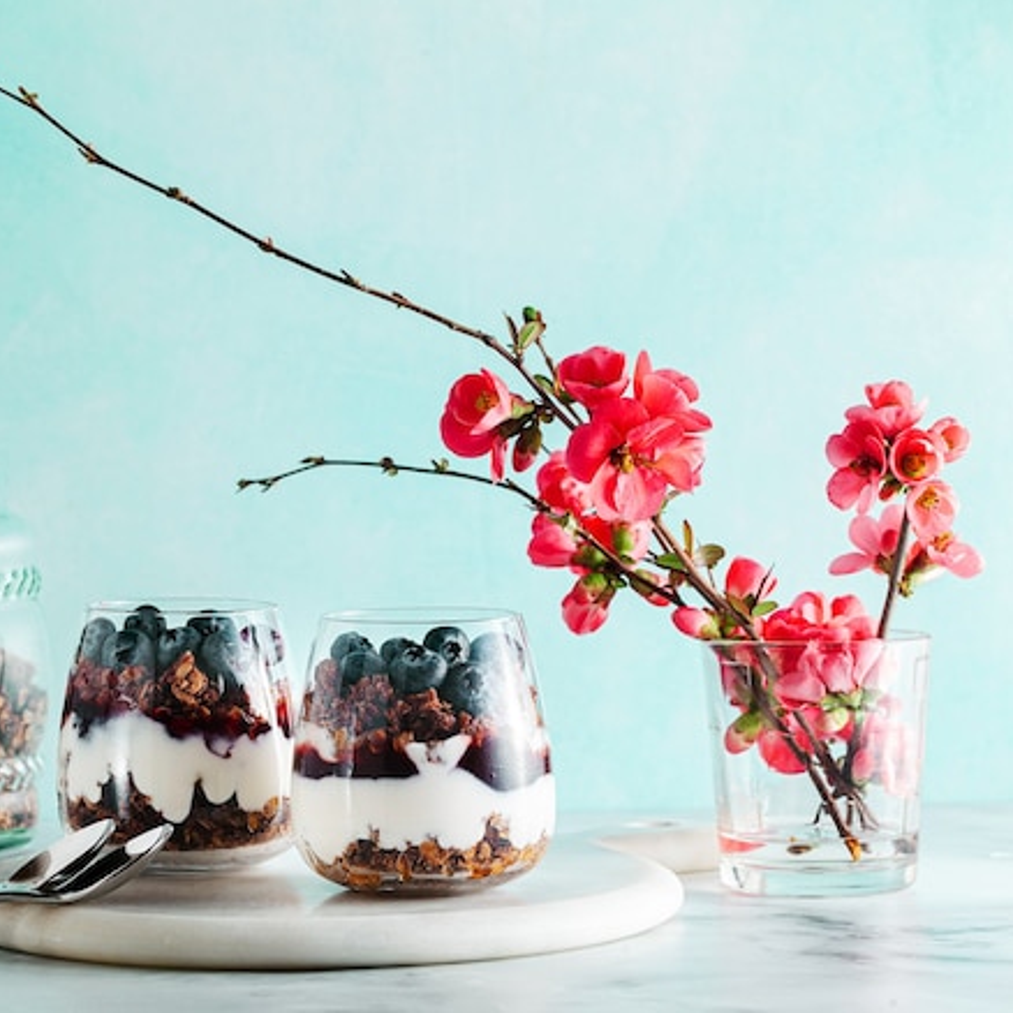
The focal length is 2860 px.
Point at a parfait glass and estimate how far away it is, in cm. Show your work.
Location: (422, 752)
Edges: (419, 609), (422, 891)
Apparent span = sqrt((422 - 419)^2 + (891 - 609)^2) = 282 px
True span ≈ 9.8 cm
Distance from the camera = focal length * true span / apparent span = 2860 * 9.8 / 282 = 99.4 cm
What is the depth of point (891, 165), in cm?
135.9
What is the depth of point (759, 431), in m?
1.352
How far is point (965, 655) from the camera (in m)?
1.371
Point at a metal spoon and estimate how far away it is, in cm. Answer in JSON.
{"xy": [40, 893], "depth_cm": 99.5}
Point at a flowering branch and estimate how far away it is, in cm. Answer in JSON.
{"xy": [634, 496], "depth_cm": 100.6}
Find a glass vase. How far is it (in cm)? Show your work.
Location: (817, 762)
Edges: (815, 896), (819, 641)
Apparent span = sqrt((819 - 815)^2 + (896 - 641)^2) = 255 px
True span ≈ 9.5 cm
Distance from the camera = focal length * true span / apparent span = 2860 * 9.5 / 255 = 106.5 cm
